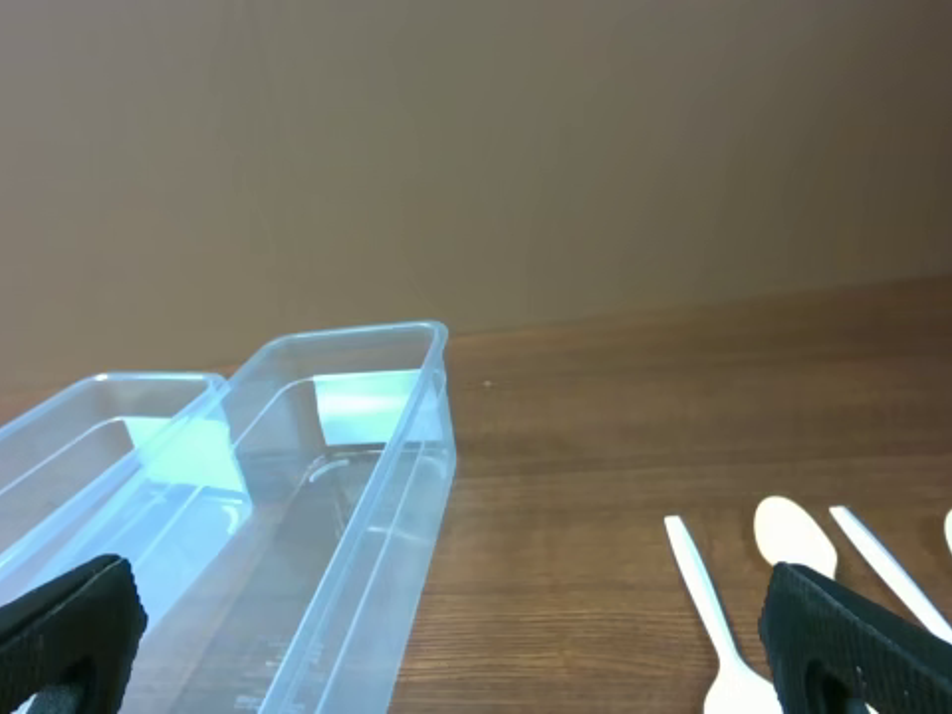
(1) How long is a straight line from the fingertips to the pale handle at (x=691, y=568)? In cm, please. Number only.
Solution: 27.1
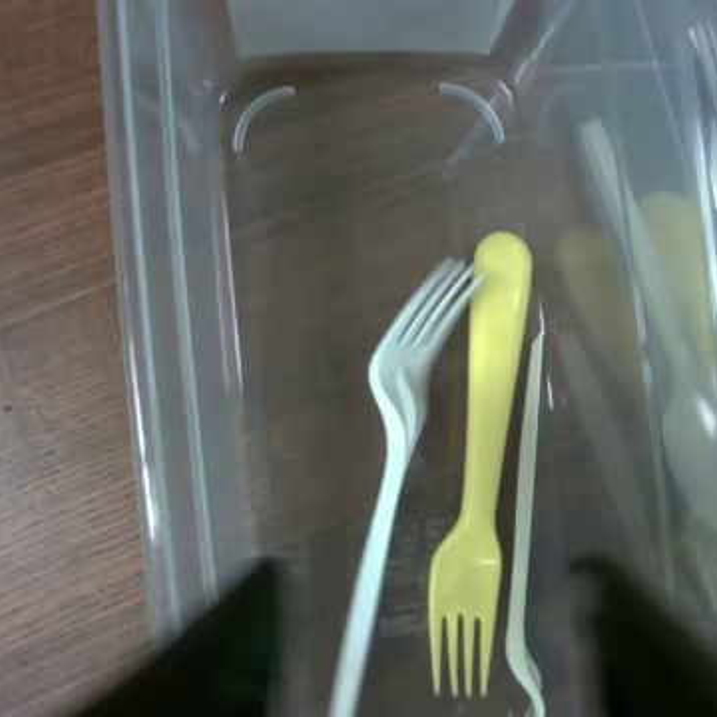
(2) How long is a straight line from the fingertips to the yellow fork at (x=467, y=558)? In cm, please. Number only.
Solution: 14.4
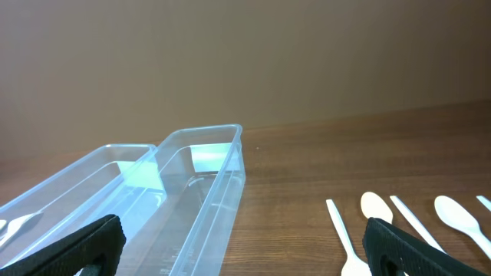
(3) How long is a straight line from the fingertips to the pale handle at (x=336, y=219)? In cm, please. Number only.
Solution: 27.1
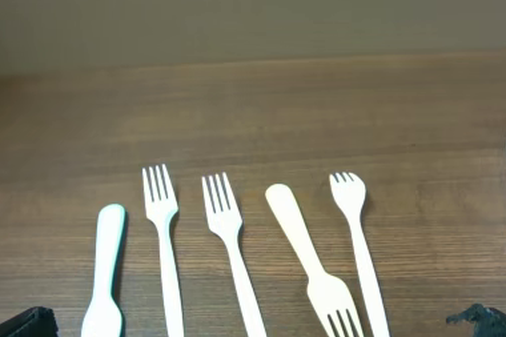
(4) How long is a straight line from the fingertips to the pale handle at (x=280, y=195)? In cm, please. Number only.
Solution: 27.7
